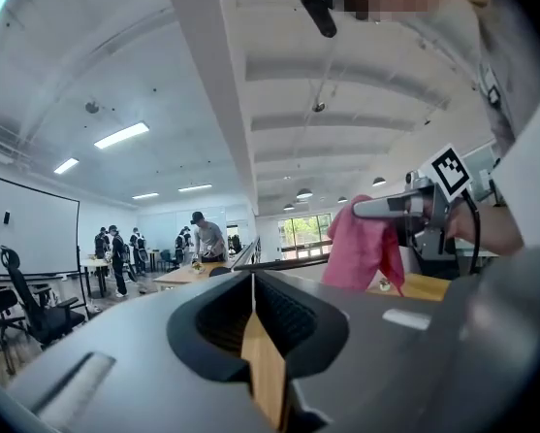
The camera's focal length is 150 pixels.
From where the camera stands, is pixel (167,135) or pixel (164,258) closer?
Answer:
pixel (167,135)
From where the camera stands, is pixel (281,84) or pixel (273,124) closer?
Answer:
pixel (281,84)
Could you work out the distance between pixel (164,258) and pixel (343,91), in metres? Just the number.
Answer:
7.97
Estimate the camera's range to pixel (343,91). In metres, please. Just the number.
Answer:
2.55
how far is it pixel (266,99) to pixel (273,124)
In metres, please. Just the number.
Answer:
0.78
How far does pixel (281,84) sit from pixel (167,135), in metres? Just the number.
Answer:
3.01
the depth at pixel (266,99), in metres? Just the number.
Answer:
2.63
what is distance of pixel (208,250) to the camera
In metres, please. Just the number.
Answer:
2.44
